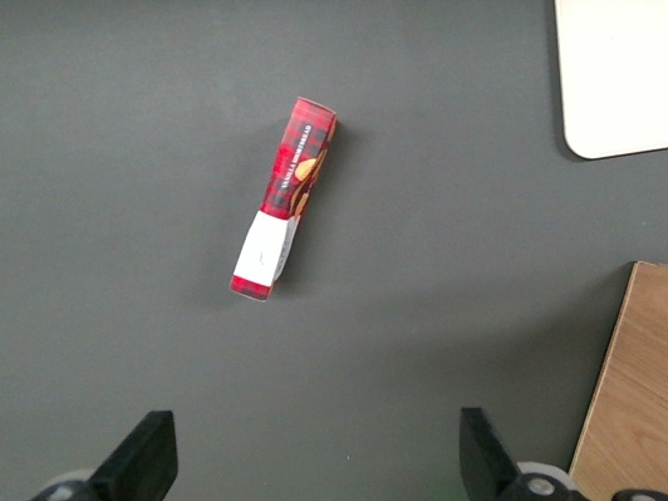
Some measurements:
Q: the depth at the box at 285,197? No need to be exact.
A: around 19 in
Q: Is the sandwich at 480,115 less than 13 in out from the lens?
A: I can't tell, because I don't see any sandwich.
